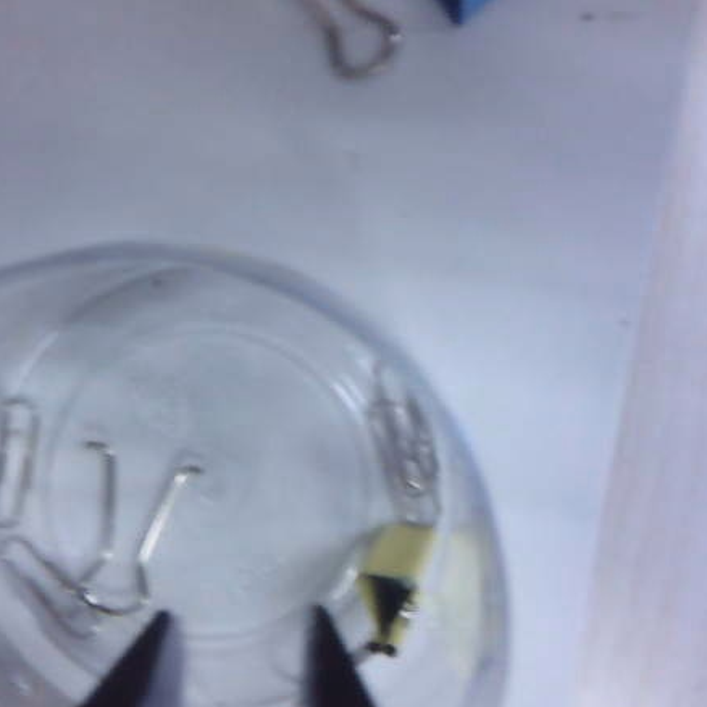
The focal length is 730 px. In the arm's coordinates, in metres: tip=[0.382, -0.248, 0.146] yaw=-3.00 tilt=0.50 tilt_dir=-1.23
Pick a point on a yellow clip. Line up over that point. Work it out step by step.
Yellow clip: at (397, 556)
Spot straight below the gripper: (305, 506)
Gap right in the picture ≈ 0.021 m
Gap up in the picture ≈ -0.005 m
Picture right, in the arm's axes = (cos(yaw), sin(yaw)) = (cos(-3.00), sin(-3.00)) = (-0.990, -0.141)
Picture up, in the arm's axes = (-sin(yaw), cos(yaw)) = (0.141, -0.990)
Move = gap right · picture right + gap up · picture up = 0.021 · (-0.990, -0.141) + (-0.005) · (0.141, -0.990) = (-0.021, 0.002) m
Goal = tip + move = (0.382, -0.248) + (-0.021, 0.002) = (0.361, -0.246) m
Length of the move = √((-0.021)² + 0.002²) = 0.021 m
Already lined up (within 0.02 m)? 0.021 ≥ 0.02, so no
